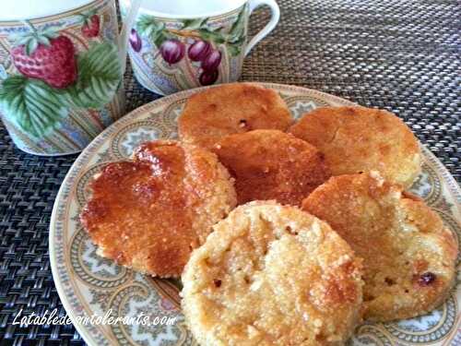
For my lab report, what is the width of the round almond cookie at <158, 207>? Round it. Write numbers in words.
Seven centimetres.

